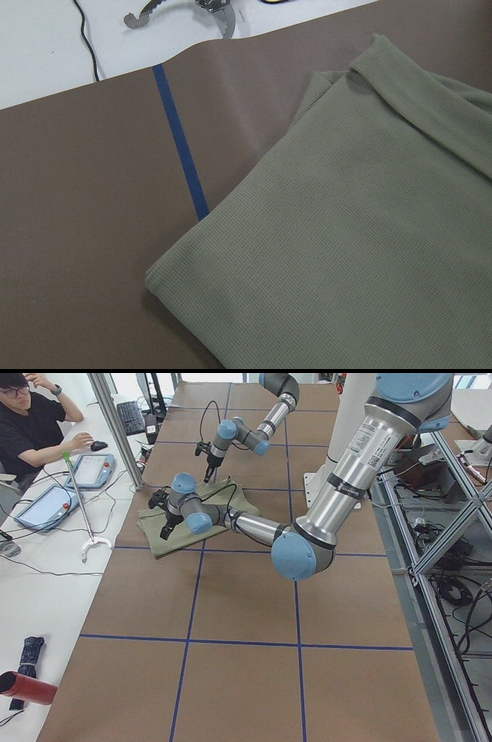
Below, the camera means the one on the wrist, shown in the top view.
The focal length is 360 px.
Guess how far the shirt at x=346, y=230 is from the lens. Roughly is fine. -> Relative to the camera, the shirt at x=346, y=230 sits at a depth of 273 millimeters.
Please give distance of the shirt at x=346, y=230 from point x=11, y=57. Roughly is fine. -> Straight-line distance, the shirt at x=346, y=230 to point x=11, y=57: 497 millimeters.
Does point x=346, y=74 or point x=479, y=264 sit farther from the camera? -> Of point x=346, y=74 and point x=479, y=264, the one with the larger depth is point x=346, y=74.
what depth is point x=234, y=278 at
Roughly is fine. -> Point x=234, y=278 lies at roughly 262 millimeters from the camera.
How do point x=13, y=314 and point x=11, y=57 compare, which is closer to the camera? -> Between point x=13, y=314 and point x=11, y=57, the one more in the foreground is point x=13, y=314.
Work out how far point x=447, y=289 is from the camera's viewpoint. Roughly is fine. -> Point x=447, y=289 appears at a camera distance of 254 millimeters.
